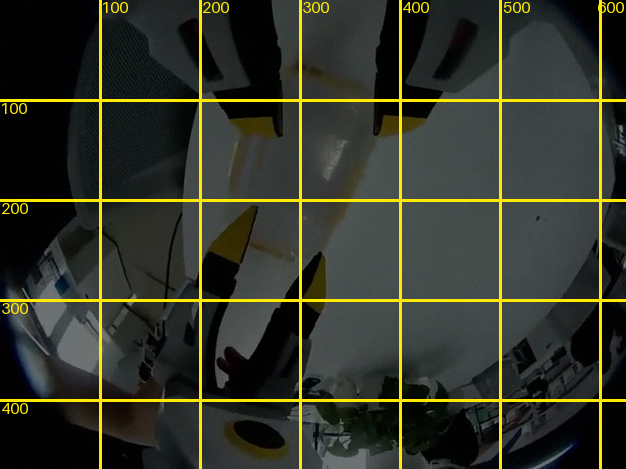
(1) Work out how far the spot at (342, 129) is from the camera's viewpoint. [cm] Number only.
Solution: 21.2
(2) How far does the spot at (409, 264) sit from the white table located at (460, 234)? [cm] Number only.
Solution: 9.5
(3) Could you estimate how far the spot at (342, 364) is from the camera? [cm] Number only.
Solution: 47.0
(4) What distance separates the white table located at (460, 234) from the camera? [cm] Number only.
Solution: 26.1
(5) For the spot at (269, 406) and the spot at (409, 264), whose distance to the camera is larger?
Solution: spot at (409, 264)
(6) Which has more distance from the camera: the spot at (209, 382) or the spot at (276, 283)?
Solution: spot at (276, 283)
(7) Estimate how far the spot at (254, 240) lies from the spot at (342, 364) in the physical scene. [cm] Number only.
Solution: 41.6
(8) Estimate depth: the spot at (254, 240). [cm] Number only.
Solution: 29.3
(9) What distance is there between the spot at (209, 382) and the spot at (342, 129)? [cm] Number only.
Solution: 25.6
